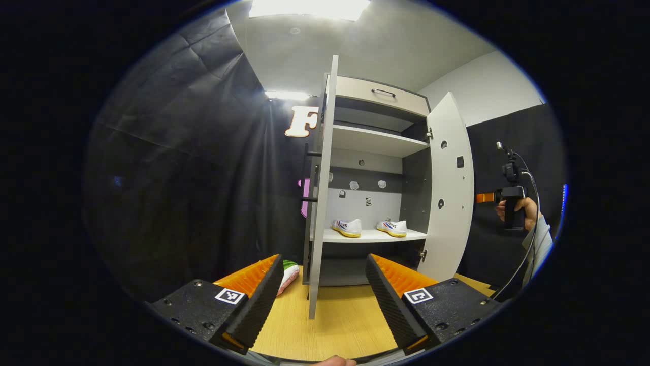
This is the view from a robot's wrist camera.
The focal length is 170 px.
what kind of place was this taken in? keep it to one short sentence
it's an indoor space with dark curtains hung around it and bright lights on the ceiling.
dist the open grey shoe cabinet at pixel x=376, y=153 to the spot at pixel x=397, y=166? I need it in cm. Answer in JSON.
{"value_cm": 16.7}
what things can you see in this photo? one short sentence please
there's an open cabinet with a pair of white shoes inside, a letter f on the wall, dark curtains, gripper jaws and a hand holding a device on the right.
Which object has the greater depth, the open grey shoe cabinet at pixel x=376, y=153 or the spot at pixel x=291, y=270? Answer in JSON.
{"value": "open grey shoe cabinet at pixel x=376, y=153"}
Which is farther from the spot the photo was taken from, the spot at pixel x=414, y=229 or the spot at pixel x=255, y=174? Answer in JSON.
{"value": "spot at pixel x=255, y=174"}
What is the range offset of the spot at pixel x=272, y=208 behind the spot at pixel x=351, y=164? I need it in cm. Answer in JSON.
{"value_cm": 21.9}
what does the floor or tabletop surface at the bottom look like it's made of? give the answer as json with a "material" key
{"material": "wood"}
